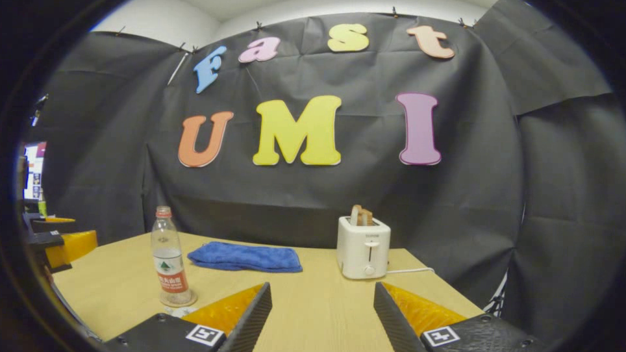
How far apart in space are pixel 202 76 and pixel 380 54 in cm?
99.3

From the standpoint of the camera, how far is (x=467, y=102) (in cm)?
56.6

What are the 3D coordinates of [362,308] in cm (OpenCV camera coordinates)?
(10.0, 30.8, 34.2)

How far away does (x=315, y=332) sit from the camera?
0.268 metres

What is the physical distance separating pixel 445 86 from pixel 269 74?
29.92 inches

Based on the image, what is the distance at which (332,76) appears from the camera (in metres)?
0.794

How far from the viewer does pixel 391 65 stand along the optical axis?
718 millimetres

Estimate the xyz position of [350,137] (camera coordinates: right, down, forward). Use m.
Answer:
(0.135, -0.160, 0.734)

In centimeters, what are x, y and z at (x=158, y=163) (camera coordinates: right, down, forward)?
(-82.0, -9.7, 88.2)

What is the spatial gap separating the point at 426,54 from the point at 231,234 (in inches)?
47.58

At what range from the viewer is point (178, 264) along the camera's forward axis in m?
0.297

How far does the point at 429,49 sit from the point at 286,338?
1.179m

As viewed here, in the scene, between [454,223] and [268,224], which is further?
[268,224]

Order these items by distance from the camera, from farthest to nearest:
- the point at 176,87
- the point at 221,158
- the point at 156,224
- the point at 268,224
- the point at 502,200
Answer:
the point at 176,87 → the point at 221,158 → the point at 268,224 → the point at 502,200 → the point at 156,224

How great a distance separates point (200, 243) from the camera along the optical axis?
0.708m

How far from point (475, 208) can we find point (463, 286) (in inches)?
13.01

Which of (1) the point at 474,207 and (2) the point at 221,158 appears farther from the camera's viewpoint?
(2) the point at 221,158

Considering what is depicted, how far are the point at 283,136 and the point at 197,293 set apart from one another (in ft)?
2.227

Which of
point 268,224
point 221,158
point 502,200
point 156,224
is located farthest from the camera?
point 221,158

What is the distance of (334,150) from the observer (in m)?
0.747

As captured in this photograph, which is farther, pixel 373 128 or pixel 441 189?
pixel 373 128

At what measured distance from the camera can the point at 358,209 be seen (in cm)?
59.1

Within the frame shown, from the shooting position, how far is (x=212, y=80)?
0.967m
